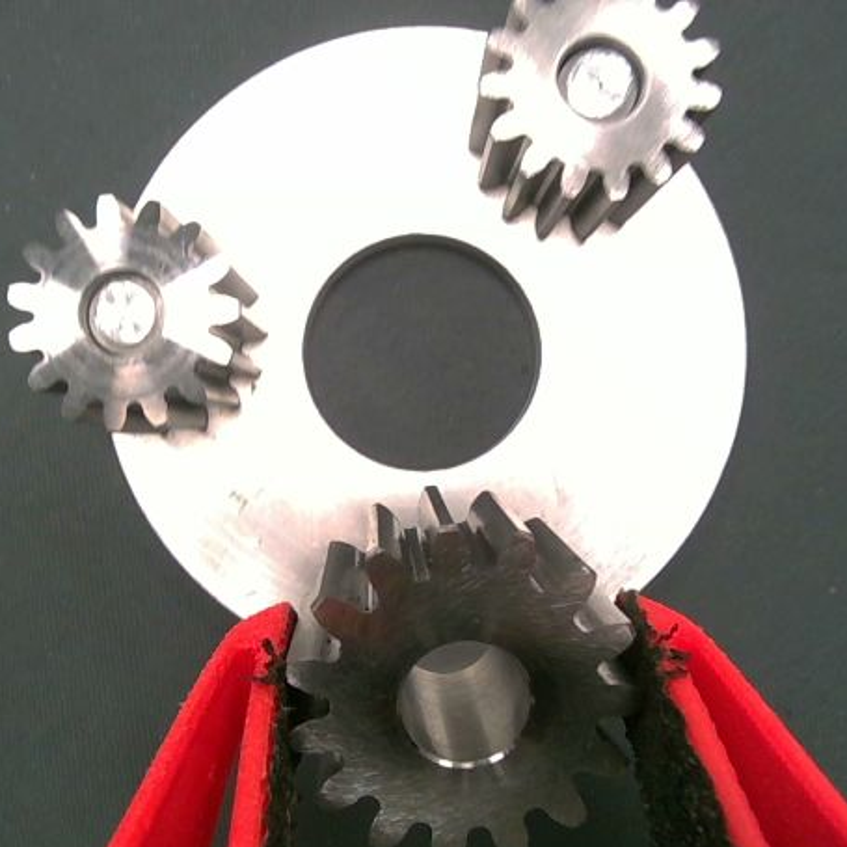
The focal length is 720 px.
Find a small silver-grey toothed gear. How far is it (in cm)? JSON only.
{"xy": [136, 306], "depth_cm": 12.4}
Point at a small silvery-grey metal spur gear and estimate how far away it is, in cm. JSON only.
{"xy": [471, 684], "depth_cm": 9.3}
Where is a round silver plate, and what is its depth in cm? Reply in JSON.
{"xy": [336, 153], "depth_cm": 14.9}
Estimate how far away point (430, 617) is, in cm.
8.0
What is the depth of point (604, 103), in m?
0.125
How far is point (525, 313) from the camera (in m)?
0.154
